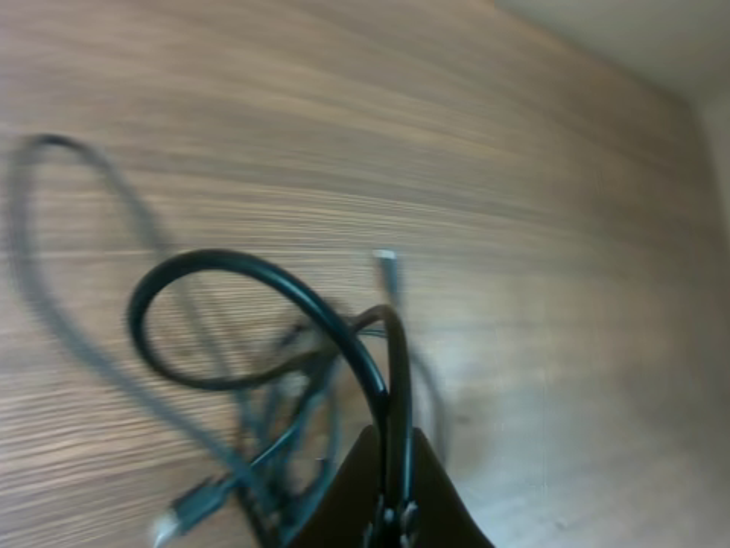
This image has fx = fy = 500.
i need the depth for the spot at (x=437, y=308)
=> ~37.2 centimetres
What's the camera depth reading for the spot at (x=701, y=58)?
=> ~65.2 centimetres
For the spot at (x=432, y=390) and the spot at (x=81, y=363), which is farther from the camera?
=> The spot at (x=432, y=390)
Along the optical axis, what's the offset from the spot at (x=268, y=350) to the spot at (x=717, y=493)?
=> ~28.4 centimetres
